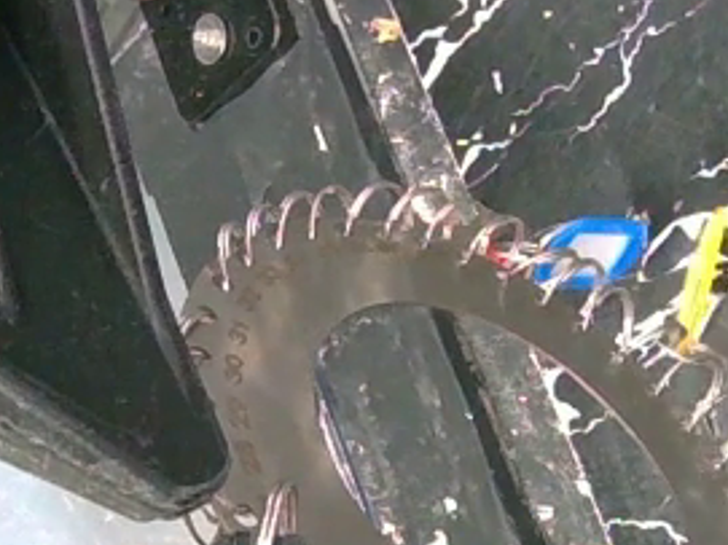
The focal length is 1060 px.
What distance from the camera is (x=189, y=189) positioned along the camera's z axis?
1.547 ft

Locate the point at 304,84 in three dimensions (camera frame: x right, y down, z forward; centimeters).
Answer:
(-2.4, -7.3, 42.6)

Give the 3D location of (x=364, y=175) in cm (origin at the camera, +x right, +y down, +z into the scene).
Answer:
(-0.1, -3.6, 41.1)

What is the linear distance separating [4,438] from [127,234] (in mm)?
33

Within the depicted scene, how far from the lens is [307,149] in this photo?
42.7 centimetres

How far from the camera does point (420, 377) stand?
39.8cm

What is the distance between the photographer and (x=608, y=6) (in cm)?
33.7

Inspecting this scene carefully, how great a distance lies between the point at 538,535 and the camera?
372 millimetres

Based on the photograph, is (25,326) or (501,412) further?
(501,412)

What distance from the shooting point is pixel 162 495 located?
0.437 ft

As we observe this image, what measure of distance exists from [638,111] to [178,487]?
0.237 m

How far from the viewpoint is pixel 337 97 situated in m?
0.417

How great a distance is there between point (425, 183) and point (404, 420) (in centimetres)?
8.9

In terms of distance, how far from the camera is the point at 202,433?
5.51 inches

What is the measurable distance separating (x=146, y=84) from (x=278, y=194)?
0.094 meters

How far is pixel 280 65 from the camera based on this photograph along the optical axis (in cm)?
43.4

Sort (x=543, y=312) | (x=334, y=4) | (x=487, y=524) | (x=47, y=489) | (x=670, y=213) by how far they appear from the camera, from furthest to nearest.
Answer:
(x=47, y=489) > (x=334, y=4) > (x=487, y=524) > (x=670, y=213) > (x=543, y=312)

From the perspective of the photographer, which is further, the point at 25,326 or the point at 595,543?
the point at 595,543

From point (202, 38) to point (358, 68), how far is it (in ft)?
0.268

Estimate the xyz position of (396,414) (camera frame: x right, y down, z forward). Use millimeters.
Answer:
(12, 55, 405)

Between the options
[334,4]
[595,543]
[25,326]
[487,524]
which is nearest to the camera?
[25,326]

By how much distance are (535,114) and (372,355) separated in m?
0.113

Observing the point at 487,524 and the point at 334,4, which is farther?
the point at 334,4
